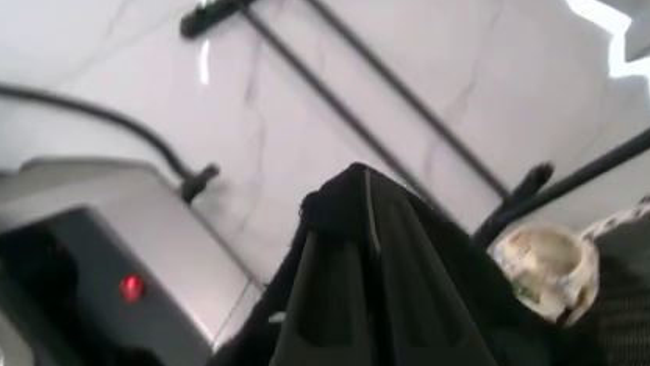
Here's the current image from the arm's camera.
[request] Can you tell me which is farther away, point x=497, y=13 or point x=392, y=138?
[reply] point x=497, y=13
[request] Say how far point x=497, y=13 is from point x=392, y=138. In centimeters, please. No need to be exact. Leave out the unit.
[reply] 47
[request] What's the depth of point x=197, y=16 in this frame, in centimeters? No need to be exact. Leave out the unit.
[reply] 102
[request] How far is point x=3, y=69 from me, looking through this camera, in centimeters? No need to be exact. Leave out the unit.
[reply] 91
[request] Identify whichever of point x=542, y=235 and point x=389, y=17 lies farther from the camera.
[reply] point x=389, y=17
